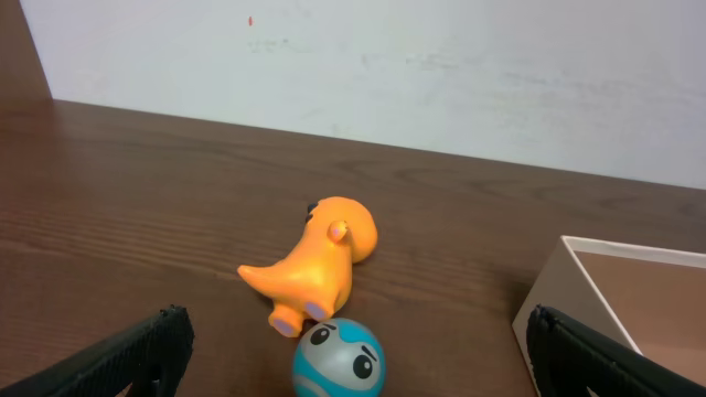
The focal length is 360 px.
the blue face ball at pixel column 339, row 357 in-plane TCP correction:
left 0.3 inches, down 4.0 inches
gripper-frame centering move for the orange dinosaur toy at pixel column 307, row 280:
left 1.3 inches, down 3.7 inches
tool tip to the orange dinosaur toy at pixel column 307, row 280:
6.5 inches
